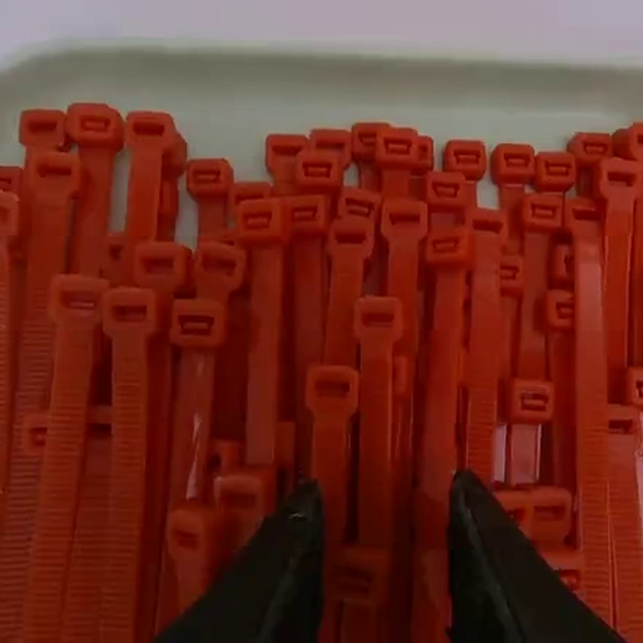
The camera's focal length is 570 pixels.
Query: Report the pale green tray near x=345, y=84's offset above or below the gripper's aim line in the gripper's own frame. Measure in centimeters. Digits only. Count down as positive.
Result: -6.0
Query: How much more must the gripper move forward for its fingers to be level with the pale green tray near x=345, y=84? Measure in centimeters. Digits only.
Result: 6.8
